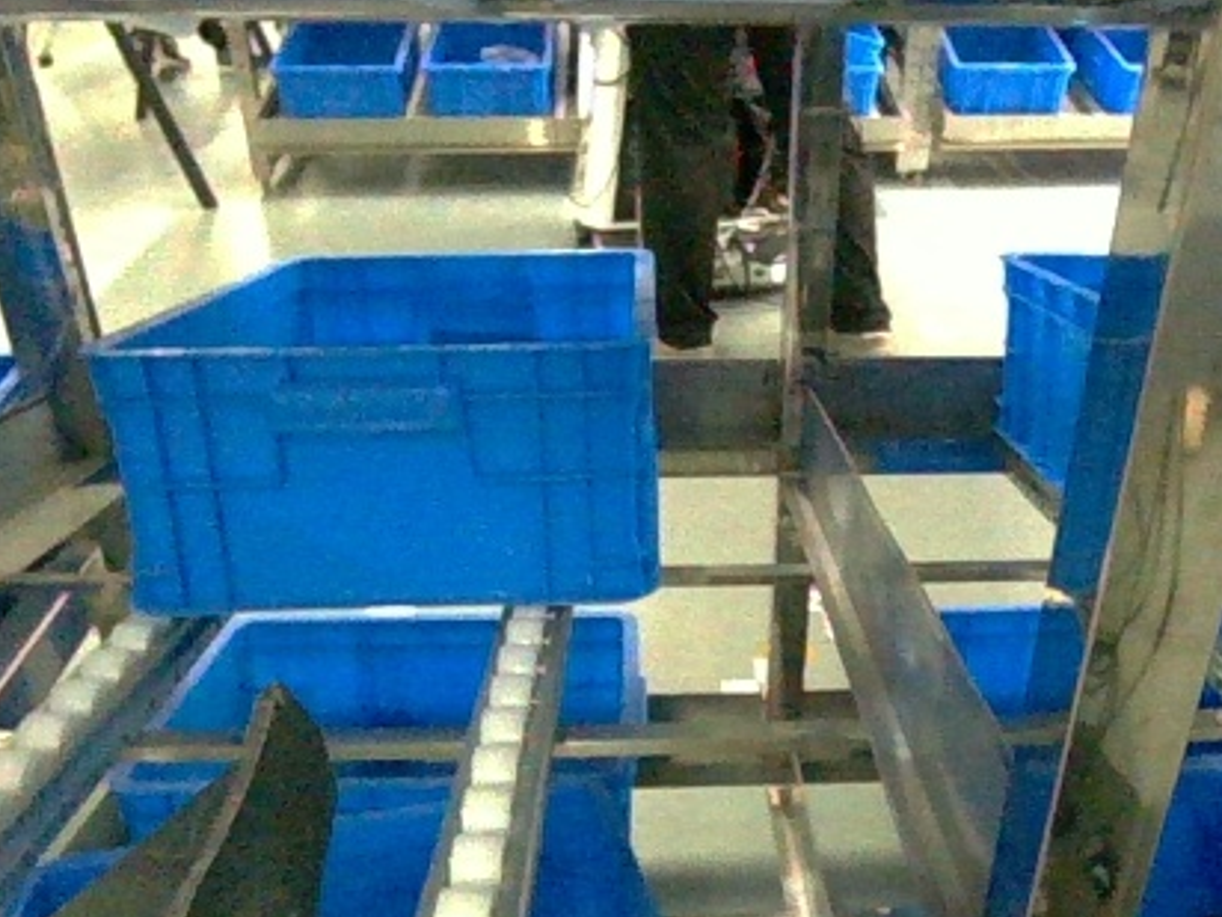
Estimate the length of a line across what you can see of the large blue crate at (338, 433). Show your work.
True span ≈ 30.1 cm
Edge pixels: (116, 441), (650, 423)
Apparent span = √((650 − 116)² + (441 − 423)²) = 534 px
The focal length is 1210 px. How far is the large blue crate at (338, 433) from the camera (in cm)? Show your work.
Depth = focal length × true span ÷ apparent span = 1210 × 30.1 ÷ 534 = 68.2 cm
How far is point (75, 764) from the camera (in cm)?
60.8
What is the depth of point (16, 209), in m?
0.97
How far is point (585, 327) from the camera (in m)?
1.07
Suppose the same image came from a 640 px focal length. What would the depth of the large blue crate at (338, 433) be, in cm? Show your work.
Depth = focal length × true span ÷ apparent span = 640 × 30.1 ÷ 534 = 36.1 cm
